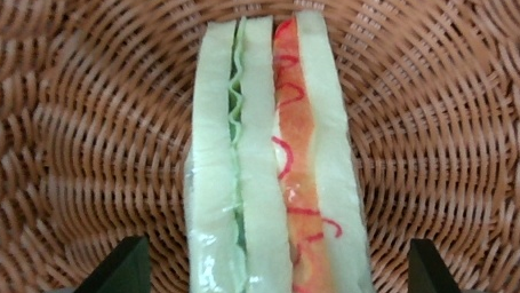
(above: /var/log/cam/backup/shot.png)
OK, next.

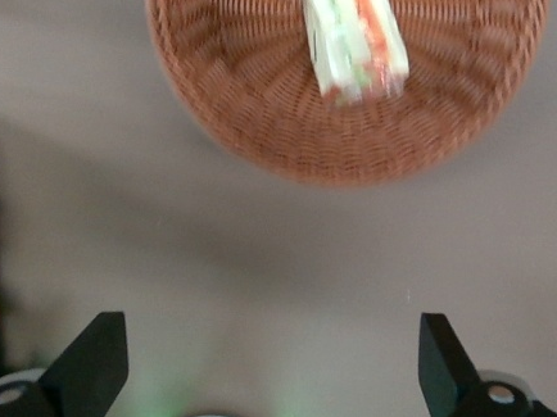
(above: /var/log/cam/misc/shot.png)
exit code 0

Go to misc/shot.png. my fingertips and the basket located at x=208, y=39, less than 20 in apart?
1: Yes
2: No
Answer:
1
